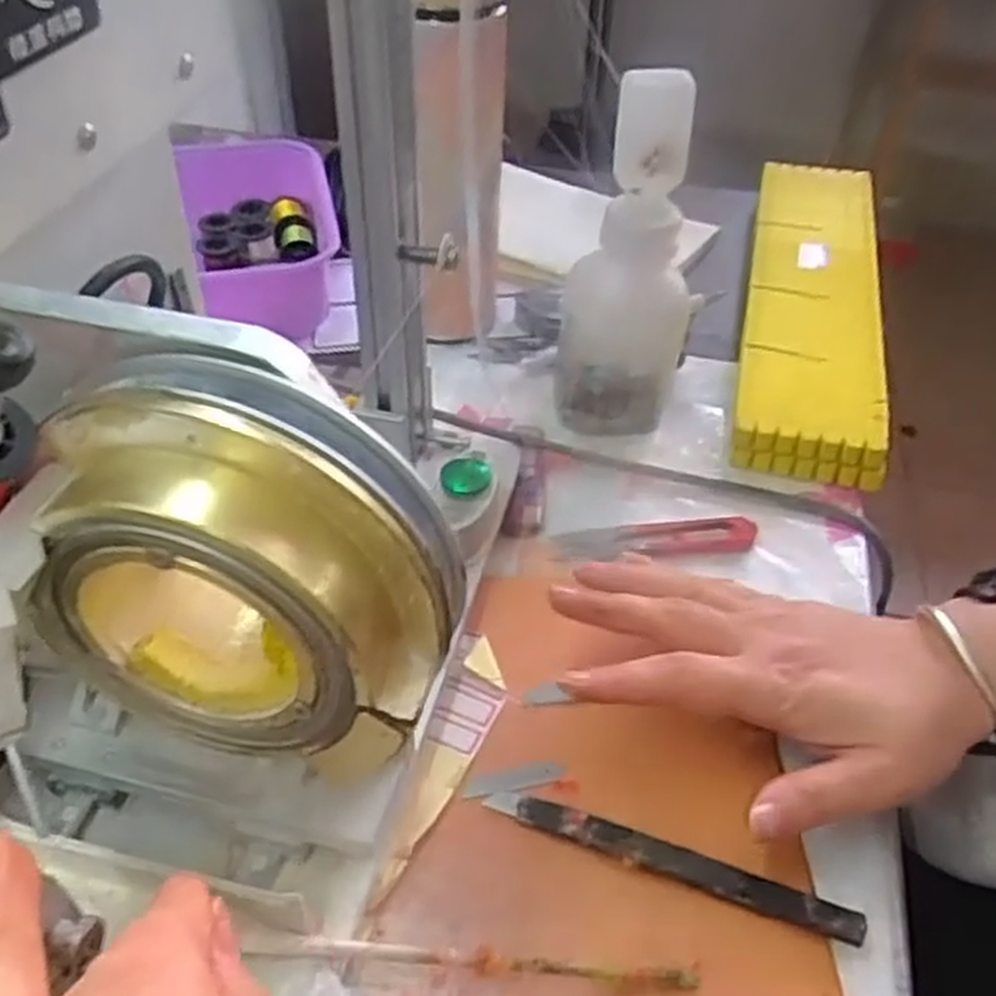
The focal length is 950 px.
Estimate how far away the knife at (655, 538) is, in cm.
47.2
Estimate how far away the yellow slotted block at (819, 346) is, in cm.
62.8
